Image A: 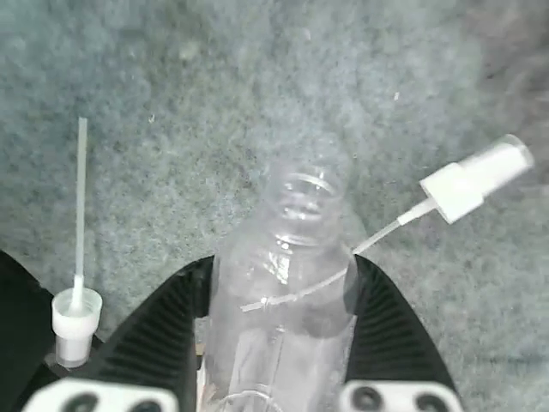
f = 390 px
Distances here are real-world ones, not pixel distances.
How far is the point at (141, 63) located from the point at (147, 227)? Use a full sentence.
From the point at (141, 63) to the point at (147, 227) it is 7.8 centimeters.
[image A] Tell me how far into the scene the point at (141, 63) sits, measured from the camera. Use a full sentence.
The point at (141, 63) is at a depth of 16.5 centimeters.
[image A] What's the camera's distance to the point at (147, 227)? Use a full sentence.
From where the picture was taken, the point at (147, 227) is about 19.6 centimeters away.
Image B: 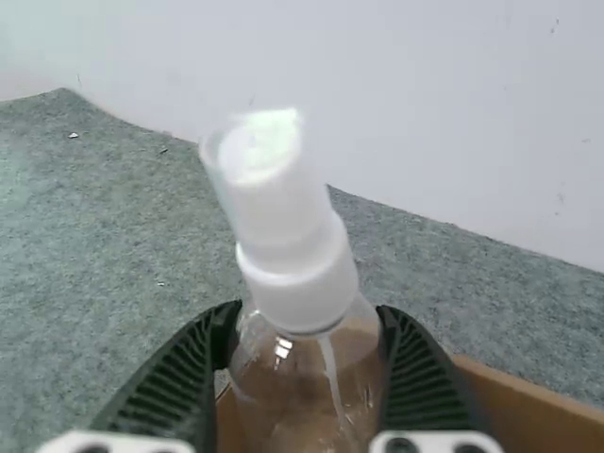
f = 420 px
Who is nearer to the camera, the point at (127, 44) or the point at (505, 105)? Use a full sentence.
In the depth comparison of the point at (127, 44) and the point at (505, 105), the closer one is the point at (505, 105).
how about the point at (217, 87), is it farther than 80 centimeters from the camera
nope
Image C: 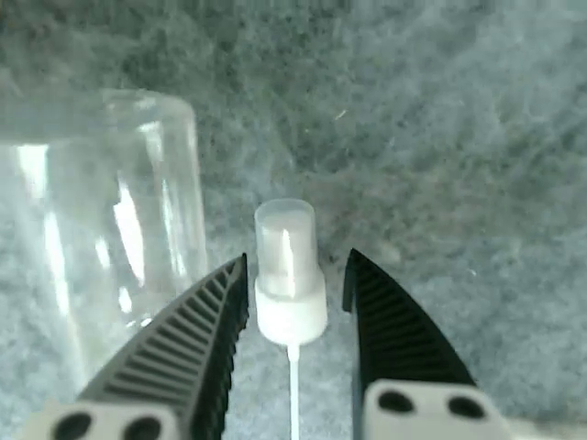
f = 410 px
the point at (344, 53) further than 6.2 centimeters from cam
yep
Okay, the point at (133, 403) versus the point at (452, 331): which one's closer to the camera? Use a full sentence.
Between the point at (133, 403) and the point at (452, 331), the one closer to the camera is the point at (133, 403).
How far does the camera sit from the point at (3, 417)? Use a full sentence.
Measured from the camera, the point at (3, 417) is 17.6 centimeters away.
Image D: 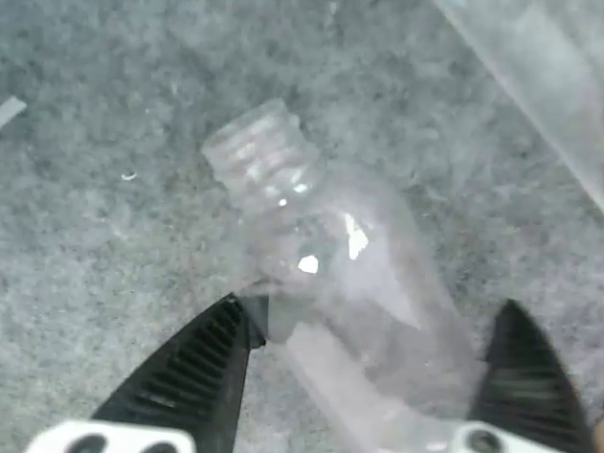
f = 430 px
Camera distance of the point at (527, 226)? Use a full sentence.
From the viewpoint of this photo, the point at (527, 226) is 12.4 centimeters away.
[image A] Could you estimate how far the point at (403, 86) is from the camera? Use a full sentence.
From the look of it, the point at (403, 86) is 16.9 centimeters from the camera.
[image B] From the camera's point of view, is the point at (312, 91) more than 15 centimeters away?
yep
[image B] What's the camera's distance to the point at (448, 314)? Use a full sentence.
The image puts the point at (448, 314) at a depth of 23.9 centimeters.
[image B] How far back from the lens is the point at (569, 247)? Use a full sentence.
The depth of the point at (569, 247) is 26.7 centimeters.
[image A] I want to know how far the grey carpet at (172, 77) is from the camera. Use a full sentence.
The grey carpet at (172, 77) has a depth from the camera of 16.7 centimeters.
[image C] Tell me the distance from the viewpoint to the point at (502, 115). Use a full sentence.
The point at (502, 115) lies at roughly 12.6 centimeters from the camera.
